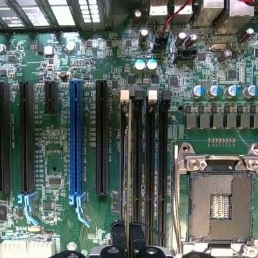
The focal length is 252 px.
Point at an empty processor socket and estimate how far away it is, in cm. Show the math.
Pixel: (220, 205)
Edges: (221, 240), (222, 171)
Span in the image = √((222 − 221)² + (240 − 171)²) = 69 px
Physical span ≈ 5.6 cm
Depth = focal length × physical span / span in the image = 252 × 5.6 / 69 = 20.5 cm
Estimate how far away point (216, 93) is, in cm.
19.2
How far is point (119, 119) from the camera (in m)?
0.20
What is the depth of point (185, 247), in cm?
20.2
